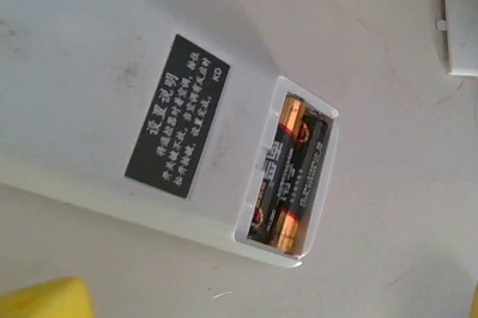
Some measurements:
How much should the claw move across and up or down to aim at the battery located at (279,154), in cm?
left 0.0; up 0.5
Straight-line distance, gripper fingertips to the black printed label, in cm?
4.5
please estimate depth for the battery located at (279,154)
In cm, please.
13.7
